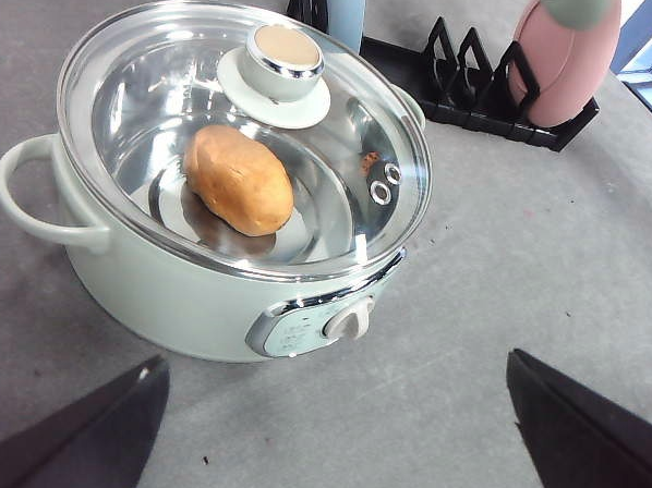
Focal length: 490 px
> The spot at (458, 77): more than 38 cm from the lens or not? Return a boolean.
True
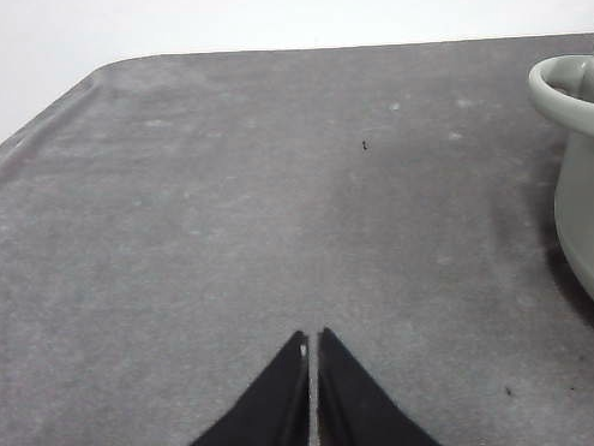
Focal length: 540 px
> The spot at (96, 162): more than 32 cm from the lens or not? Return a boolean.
True
